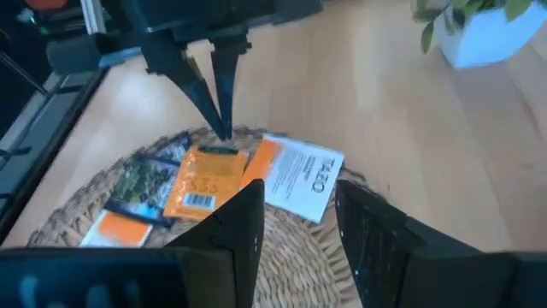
**What is the Euclidean distance from the gripper fingertips to the orange sachet near (203, 185)? Report lengths in centimetres.**
17.0cm

